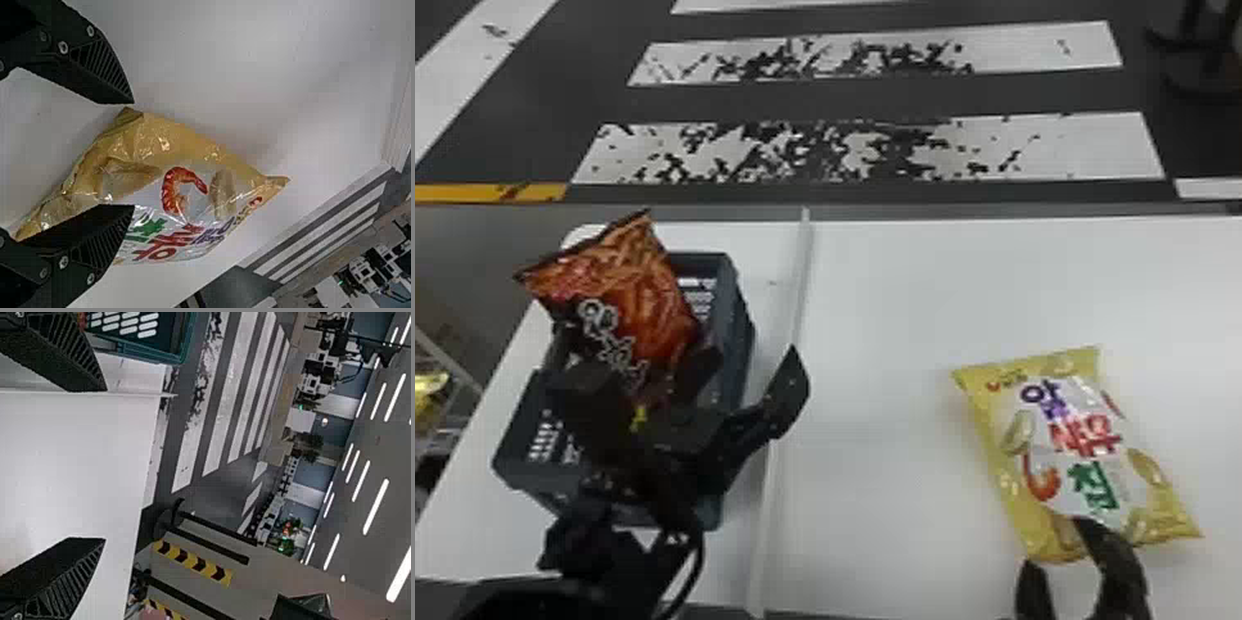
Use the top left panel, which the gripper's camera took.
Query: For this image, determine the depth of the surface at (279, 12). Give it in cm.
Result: 22.7 centimetres
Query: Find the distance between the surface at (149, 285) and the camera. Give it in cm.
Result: 50.4 centimetres
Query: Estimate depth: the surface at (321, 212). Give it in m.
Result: 3.320 metres
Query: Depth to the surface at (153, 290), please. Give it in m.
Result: 0.531 metres
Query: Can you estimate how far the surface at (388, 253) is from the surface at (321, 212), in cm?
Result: 601.1 centimetres
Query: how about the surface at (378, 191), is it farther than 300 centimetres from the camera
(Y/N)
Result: Y
